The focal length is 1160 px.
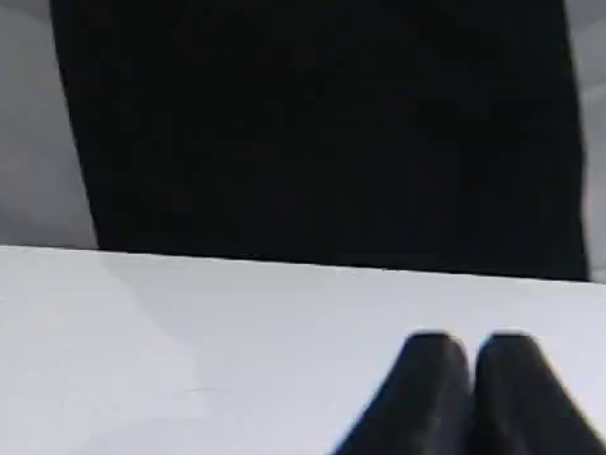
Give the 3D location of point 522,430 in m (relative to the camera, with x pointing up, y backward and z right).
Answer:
(-0.016, -0.093, 0.017)

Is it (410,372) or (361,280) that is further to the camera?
(361,280)

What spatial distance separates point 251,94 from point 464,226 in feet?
0.637

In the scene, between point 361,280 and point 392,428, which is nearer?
point 392,428

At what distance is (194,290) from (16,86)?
65.0 cm

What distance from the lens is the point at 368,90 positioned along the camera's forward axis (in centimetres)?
82.9

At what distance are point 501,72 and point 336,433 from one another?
0.359m

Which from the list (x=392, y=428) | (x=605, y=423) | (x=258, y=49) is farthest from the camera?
(x=258, y=49)

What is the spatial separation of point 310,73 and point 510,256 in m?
0.225

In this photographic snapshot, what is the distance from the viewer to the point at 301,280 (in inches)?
29.05

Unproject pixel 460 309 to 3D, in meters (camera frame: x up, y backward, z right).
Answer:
(-0.050, -0.704, 0.095)

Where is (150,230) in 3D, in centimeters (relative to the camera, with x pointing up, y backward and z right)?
(-0.1, -91.9, -11.5)

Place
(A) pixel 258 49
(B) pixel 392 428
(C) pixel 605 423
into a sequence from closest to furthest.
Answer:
(B) pixel 392 428
(C) pixel 605 423
(A) pixel 258 49

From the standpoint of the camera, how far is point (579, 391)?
0.618m

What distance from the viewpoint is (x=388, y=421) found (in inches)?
3.78

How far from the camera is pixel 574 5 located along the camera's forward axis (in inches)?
45.89

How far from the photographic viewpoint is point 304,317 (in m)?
0.692

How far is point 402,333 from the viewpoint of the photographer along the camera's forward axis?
674 mm

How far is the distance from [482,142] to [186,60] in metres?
0.225

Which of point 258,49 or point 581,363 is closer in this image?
point 581,363

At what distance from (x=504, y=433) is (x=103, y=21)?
2.610 feet

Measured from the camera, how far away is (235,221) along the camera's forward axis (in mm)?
883

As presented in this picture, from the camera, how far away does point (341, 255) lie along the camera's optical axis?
883 millimetres
